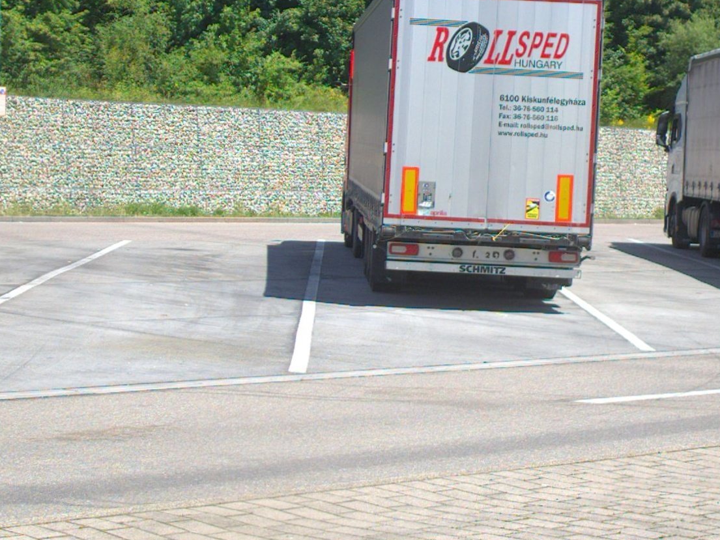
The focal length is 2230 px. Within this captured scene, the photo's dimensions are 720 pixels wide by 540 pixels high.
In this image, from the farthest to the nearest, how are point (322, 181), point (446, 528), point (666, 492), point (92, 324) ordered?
point (322, 181) → point (92, 324) → point (666, 492) → point (446, 528)

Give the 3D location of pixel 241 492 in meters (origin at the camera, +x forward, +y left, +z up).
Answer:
(11.08, 0.59, -1.09)

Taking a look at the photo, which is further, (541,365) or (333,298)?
(333,298)

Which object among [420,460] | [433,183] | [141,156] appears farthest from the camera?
[141,156]

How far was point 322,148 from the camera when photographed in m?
55.4

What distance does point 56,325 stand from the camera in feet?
73.5

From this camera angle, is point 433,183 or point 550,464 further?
point 433,183

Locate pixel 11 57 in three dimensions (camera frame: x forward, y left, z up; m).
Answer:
(51.63, 8.08, 4.90)

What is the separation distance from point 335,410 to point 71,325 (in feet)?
24.3

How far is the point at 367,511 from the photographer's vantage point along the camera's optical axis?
9.71 metres

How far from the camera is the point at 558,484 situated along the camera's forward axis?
10.6 meters

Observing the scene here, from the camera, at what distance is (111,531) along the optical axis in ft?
29.1

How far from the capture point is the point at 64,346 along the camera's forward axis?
20.3 m

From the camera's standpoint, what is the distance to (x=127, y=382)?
1797 centimetres

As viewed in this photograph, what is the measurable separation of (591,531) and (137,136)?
140 feet

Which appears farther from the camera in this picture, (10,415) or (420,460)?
(10,415)

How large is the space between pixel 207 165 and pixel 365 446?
40036mm

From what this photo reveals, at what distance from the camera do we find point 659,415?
15488mm

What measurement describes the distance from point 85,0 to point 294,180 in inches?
263

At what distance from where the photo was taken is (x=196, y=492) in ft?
36.1

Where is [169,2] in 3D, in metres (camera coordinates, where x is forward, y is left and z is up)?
(56.36, 4.82, 6.73)

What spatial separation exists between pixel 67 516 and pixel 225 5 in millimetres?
47333

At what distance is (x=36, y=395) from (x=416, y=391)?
2936 millimetres
